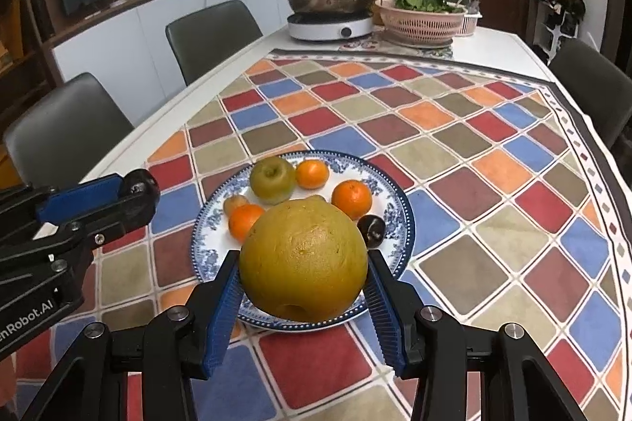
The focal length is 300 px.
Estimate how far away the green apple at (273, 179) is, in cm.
30.0
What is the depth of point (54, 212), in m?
0.117
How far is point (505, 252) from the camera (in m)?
0.231
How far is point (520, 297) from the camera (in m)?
0.194
